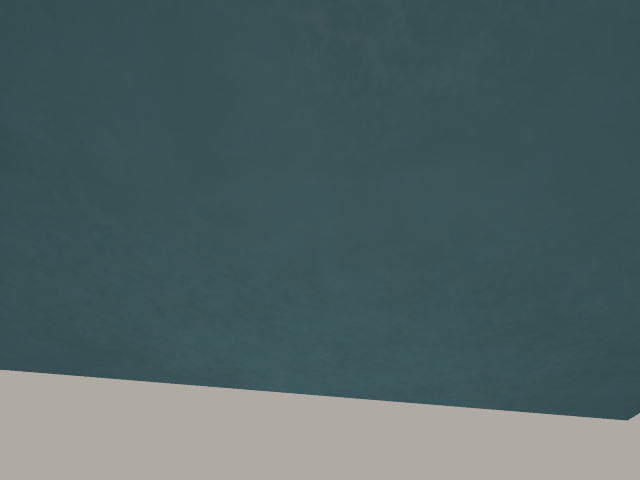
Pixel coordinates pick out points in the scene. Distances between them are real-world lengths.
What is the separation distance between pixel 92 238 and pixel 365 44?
1.399m

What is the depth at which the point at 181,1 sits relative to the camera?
0.884 meters

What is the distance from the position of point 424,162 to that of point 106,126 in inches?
43.84

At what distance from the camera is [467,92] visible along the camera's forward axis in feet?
3.249

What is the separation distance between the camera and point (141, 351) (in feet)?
6.908

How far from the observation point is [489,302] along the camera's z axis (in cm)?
160.3

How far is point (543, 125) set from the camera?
104.0 centimetres

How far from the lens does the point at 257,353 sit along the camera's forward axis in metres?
2.038

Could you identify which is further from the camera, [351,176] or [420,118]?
[351,176]

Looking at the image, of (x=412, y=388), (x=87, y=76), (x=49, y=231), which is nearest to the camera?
(x=87, y=76)

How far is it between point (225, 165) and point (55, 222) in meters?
0.867

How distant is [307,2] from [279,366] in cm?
194.0

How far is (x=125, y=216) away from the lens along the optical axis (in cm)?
138.4

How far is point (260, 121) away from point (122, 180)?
0.620 metres

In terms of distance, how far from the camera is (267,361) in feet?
6.872

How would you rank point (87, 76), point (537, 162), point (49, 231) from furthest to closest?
point (49, 231) → point (537, 162) → point (87, 76)

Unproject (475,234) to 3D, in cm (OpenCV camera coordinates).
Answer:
(63.8, -2.3, 133.7)

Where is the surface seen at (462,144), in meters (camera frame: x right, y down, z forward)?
(0.479, -0.321, 1.096)

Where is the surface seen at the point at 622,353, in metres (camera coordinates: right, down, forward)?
(1.684, 0.632, 1.813)

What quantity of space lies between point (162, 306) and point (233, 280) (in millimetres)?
494

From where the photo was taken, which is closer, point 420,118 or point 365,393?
point 420,118

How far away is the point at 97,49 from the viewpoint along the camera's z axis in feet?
3.192
